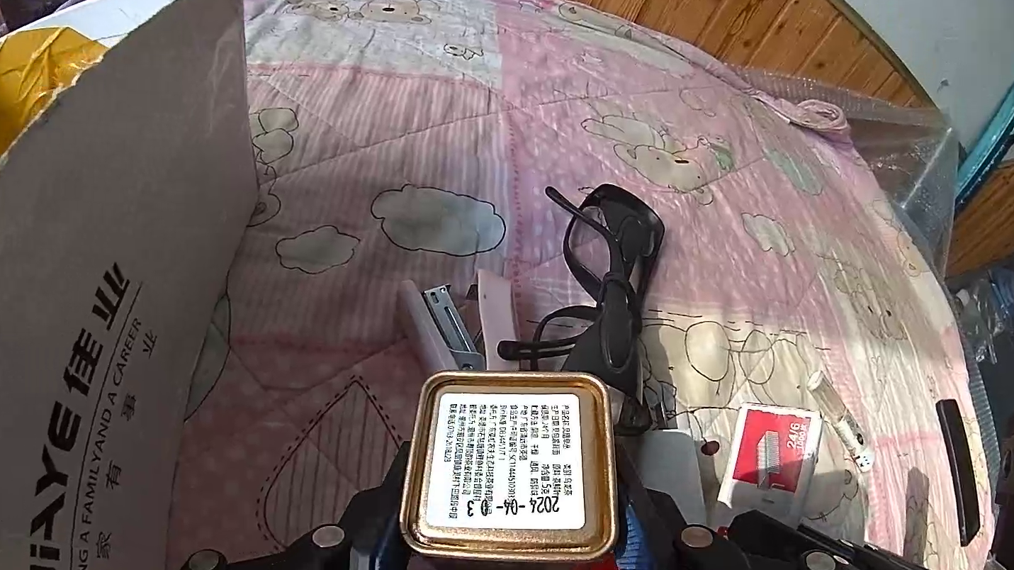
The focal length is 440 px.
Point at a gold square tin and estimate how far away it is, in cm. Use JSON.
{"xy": [518, 555], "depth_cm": 8.1}
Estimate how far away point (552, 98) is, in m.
0.300
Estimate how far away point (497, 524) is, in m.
0.085
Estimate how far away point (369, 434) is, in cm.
15.4
